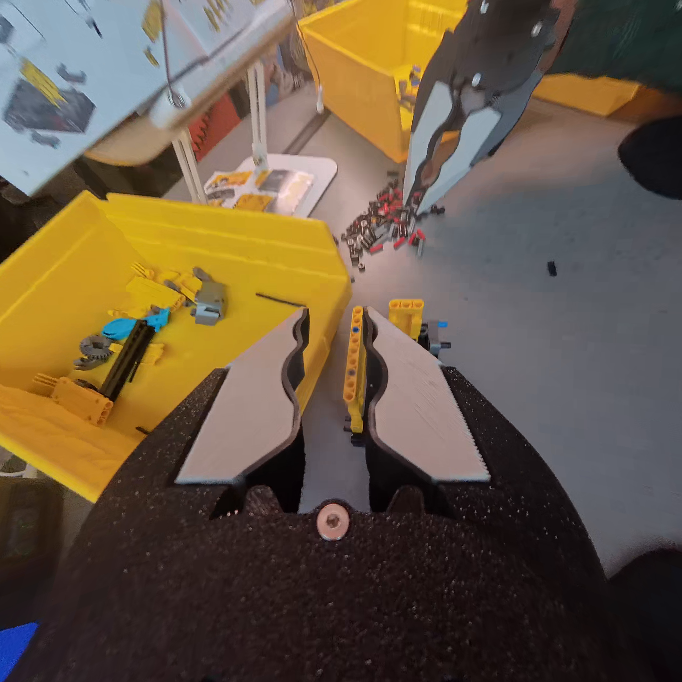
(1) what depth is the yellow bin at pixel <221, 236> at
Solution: 27.3 cm.
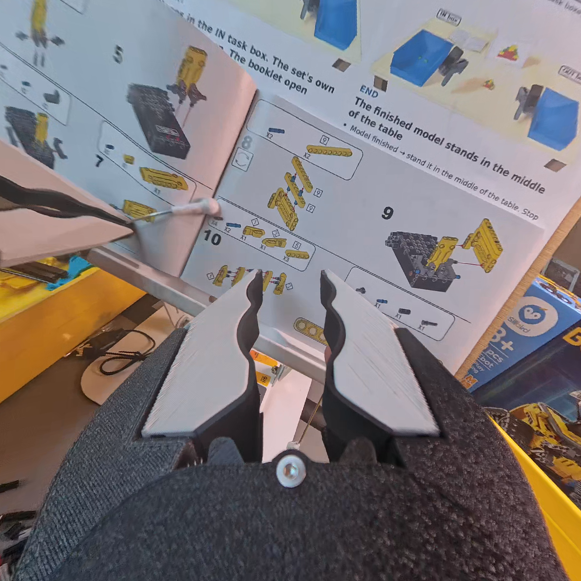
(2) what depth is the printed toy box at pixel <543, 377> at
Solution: 29.2 cm.
